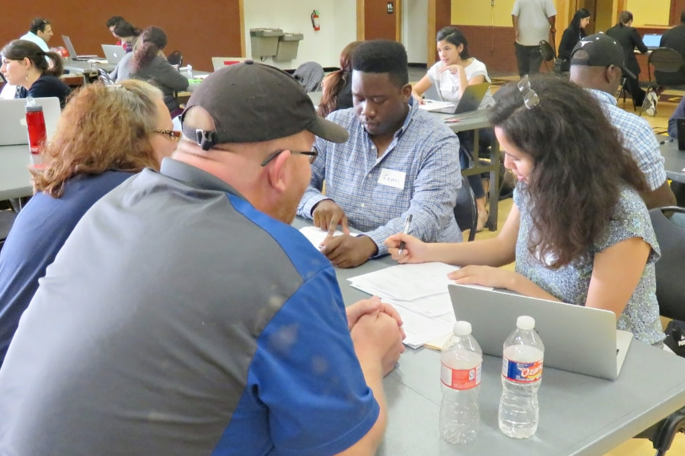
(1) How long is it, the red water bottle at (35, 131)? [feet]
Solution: Judging from the image, the red water bottle at (35, 131) is about 0.7 feet long.
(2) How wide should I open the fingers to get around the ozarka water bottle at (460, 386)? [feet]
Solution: The estimated width of the ozarka water bottle at (460, 386) is 0.2 feet.
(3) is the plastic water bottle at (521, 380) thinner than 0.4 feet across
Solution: yes
